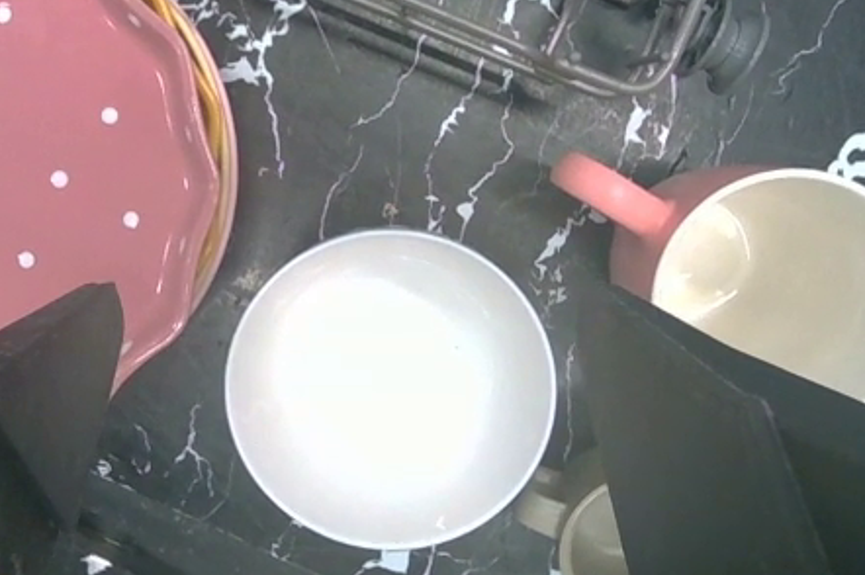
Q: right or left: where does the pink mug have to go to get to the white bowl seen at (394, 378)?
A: left
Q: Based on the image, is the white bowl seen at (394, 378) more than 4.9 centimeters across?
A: Yes
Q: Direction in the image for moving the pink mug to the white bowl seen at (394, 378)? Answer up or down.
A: down
